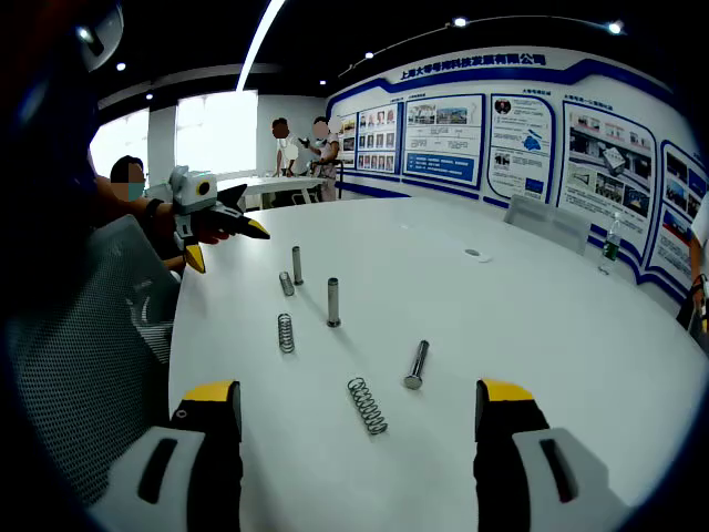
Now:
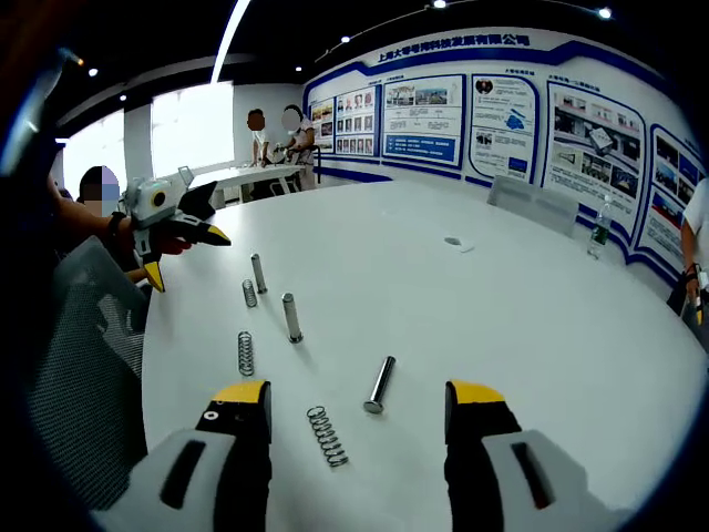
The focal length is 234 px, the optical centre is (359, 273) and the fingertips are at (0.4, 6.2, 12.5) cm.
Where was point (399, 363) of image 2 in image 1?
[431, 347]
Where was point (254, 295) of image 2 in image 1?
[291, 285]
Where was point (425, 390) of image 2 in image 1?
[456, 373]
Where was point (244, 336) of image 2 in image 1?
[284, 317]
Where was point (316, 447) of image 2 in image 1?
[356, 415]
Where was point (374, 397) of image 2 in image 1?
[413, 373]
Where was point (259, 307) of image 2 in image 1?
[296, 296]
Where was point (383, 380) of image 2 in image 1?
[420, 360]
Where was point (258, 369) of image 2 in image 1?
[297, 347]
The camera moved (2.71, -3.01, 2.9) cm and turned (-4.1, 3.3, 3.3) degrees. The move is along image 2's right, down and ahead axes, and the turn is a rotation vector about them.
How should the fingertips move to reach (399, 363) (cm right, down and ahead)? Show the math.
Same point in image 1: (431, 347)
Lens distortion: small
Without the rotation = (431, 347) rotated by (4.1, -3.3, -3.3) degrees = (419, 324)
Parallax in y = 324 - 363 = -39 px
Pixels from centre = 324 - 273 = 51 px
Depth = (focal length · move down - pixels from centre · move ahead) / parallax = (234 · (-3.01) - 51 · 2.9) / (-39) = (-704.34 - 147.9) / (-39) = -852.24 / (-39) = 21.9 cm
Right of the camera ≈ 4.0 cm
Down from the camera ≈ 8.9 cm
Offset = (right, down, depth) - fingertips = (4.0, 8.9, 21.9) - (0.4, 6.2, 12.5) = (3.6, 2.7, 9.4) cm
Is that point where the fingertips would close? no
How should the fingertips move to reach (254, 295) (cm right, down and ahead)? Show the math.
Same point in image 1: (291, 285)
Lens distortion: too large to triangulate
Estimated depth ≈ 29.5 cm
Right of the camera ≈ -14.3 cm
Down from the camera ≈ 3.0 cm
Offset = (right, down, depth) - fingertips = (-14.3, 3.0, 29.5) - (0.4, 6.2, 12.5) = (-14.7, -3.2, 17.0) cm
Is that point where the fingertips would close? no
